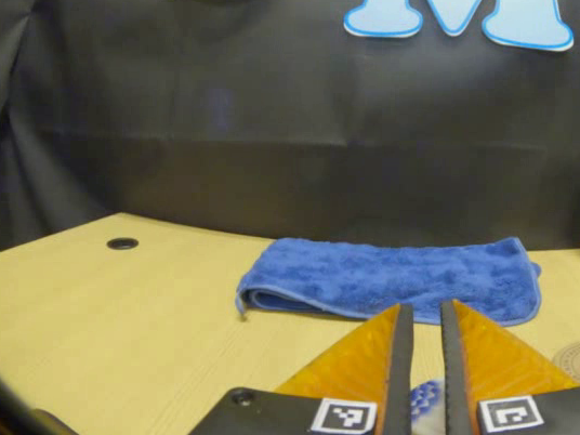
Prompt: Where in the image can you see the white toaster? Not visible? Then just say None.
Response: None

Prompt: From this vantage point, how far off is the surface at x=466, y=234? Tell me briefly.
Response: Roughly 51.5 centimetres.

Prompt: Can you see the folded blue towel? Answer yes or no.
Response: Yes

